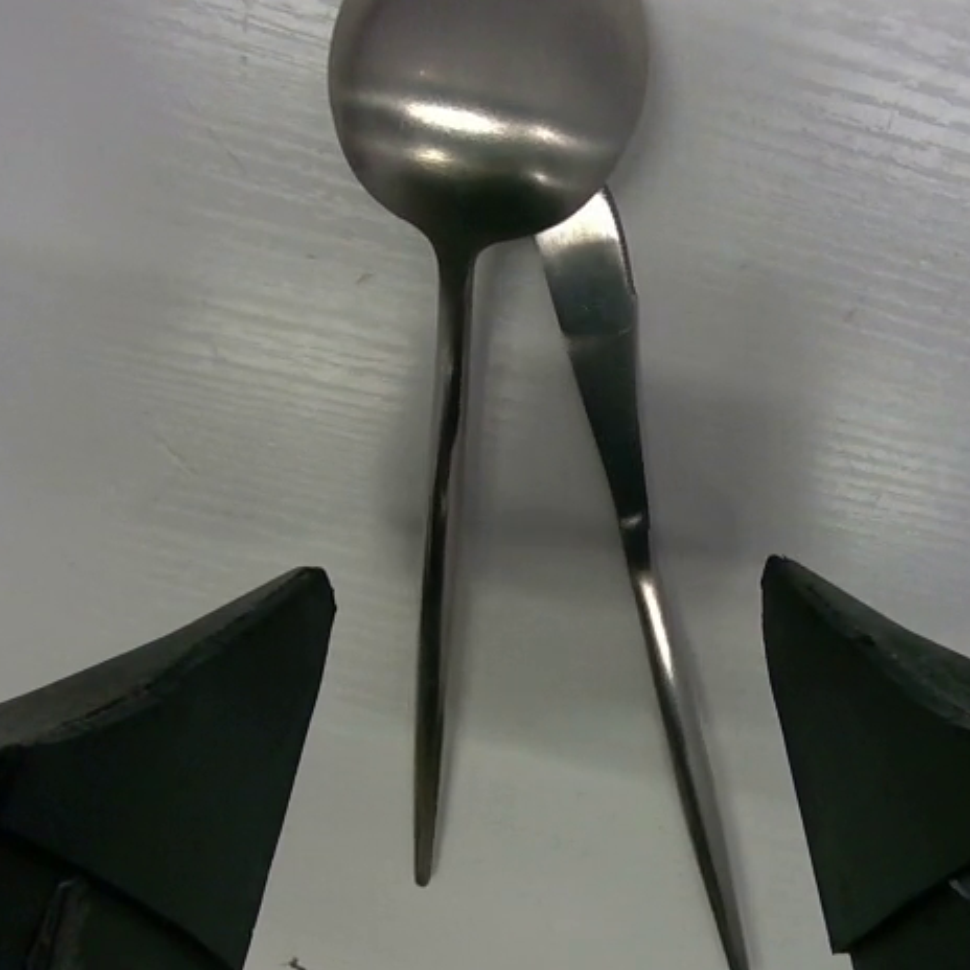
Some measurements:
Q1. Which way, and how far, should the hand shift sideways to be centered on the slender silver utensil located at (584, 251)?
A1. Right 0.7 centimeters.

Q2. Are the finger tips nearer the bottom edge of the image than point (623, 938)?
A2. No.

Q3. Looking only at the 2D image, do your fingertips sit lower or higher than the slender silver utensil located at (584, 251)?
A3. Lower.

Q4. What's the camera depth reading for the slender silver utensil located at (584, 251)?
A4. 14.4 centimeters.

